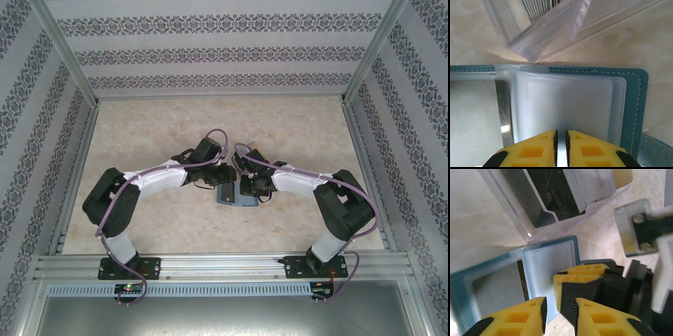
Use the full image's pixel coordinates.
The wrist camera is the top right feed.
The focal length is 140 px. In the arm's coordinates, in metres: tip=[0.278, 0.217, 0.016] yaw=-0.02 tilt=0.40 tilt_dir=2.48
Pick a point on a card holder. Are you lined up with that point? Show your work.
Card holder: pixel (631, 104)
Spot straight below the gripper: (562, 136)
Gap right in the picture ≈ 0.040 m
Gap up in the picture ≈ 0.027 m
Picture right, in the arm's axes = (cos(yaw), sin(yaw)) = (cos(-0.02), sin(-0.02)) = (1.000, -0.020)
Picture up, in the arm's axes = (-sin(yaw), cos(yaw)) = (0.020, 1.000)
Move = gap right * picture right + gap up * picture up = 0.040 * (1.000, -0.020) + 0.027 * (0.020, 1.000) = (0.041, 0.026) m
New position = tip + move = (0.278, 0.217) + (0.041, 0.026) = (0.319, 0.243) m
Distance to move = sqrt(0.041^2 + 0.026^2) = 0.049 m
Lined up (within 0.02 m)? 0.049 >= 0.02, so no
